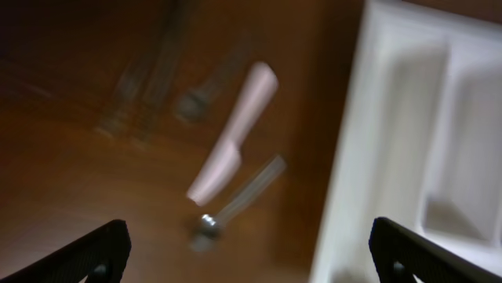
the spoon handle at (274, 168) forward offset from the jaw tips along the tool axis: 7.1in
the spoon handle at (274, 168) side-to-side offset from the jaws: right: 1.0in
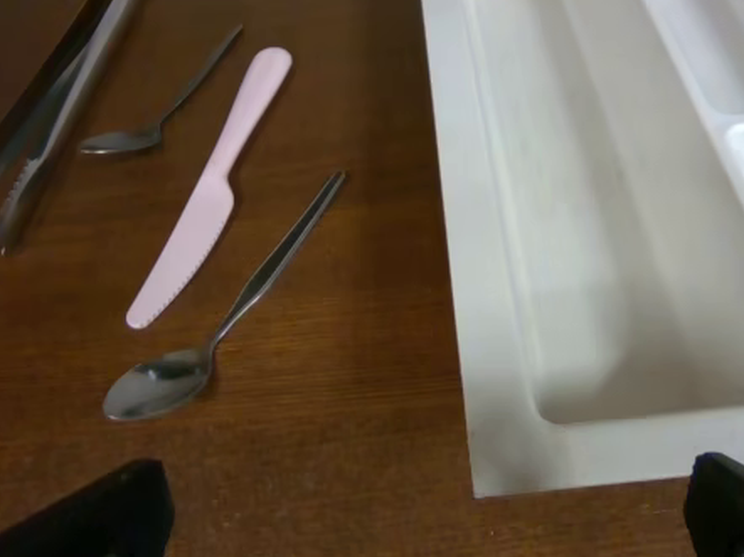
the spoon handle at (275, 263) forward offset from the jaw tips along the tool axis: 5.8in
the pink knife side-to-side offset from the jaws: left: 4.1in
